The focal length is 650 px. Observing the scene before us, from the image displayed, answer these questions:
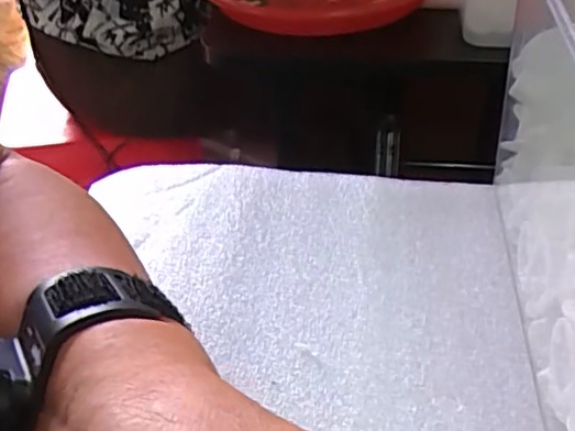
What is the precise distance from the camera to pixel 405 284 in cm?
32.7

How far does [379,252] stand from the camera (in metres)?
0.347

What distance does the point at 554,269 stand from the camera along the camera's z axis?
25.4cm

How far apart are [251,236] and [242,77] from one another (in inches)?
20.04

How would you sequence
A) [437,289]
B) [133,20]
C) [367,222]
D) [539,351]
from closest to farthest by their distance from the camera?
1. [539,351]
2. [437,289]
3. [367,222]
4. [133,20]

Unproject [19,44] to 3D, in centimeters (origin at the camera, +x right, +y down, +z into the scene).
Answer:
(-60.4, -37.8, 157.0)

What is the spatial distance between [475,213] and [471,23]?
26.3 cm

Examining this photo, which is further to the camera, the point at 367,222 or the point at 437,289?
the point at 367,222

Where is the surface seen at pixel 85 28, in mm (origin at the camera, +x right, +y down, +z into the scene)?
(-251, -230, 864)

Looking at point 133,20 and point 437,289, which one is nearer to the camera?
point 437,289

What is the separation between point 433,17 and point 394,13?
0.069m

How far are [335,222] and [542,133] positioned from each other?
0.118m

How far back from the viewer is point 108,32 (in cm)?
86.0

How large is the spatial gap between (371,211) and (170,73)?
575 millimetres

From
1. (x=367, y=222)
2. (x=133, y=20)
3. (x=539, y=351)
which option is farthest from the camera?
(x=133, y=20)

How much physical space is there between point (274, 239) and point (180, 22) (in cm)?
59.5

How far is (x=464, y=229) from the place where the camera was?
1.179 ft

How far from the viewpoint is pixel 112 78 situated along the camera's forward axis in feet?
2.947

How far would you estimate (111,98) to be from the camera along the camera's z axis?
912 mm

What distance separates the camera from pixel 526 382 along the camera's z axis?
276mm

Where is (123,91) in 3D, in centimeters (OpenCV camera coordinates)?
(-21.5, -15.9, 90.3)

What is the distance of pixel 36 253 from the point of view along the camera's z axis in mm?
240
